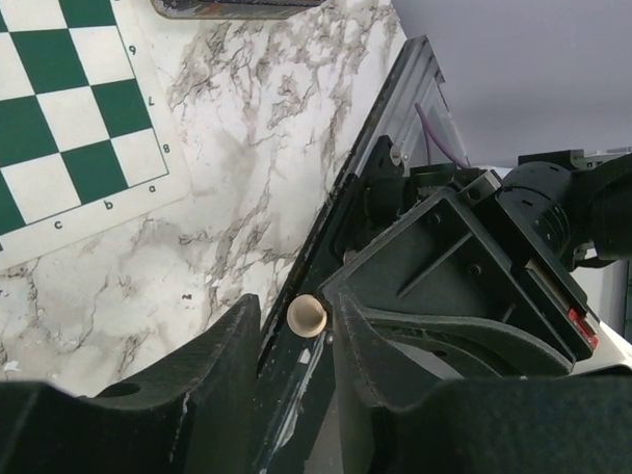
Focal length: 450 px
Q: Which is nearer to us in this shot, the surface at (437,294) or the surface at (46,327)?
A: the surface at (437,294)
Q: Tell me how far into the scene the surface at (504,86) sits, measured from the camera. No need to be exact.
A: 0.74 meters
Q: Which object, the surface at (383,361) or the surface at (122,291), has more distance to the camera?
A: the surface at (122,291)
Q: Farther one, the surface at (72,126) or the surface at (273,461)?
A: the surface at (273,461)
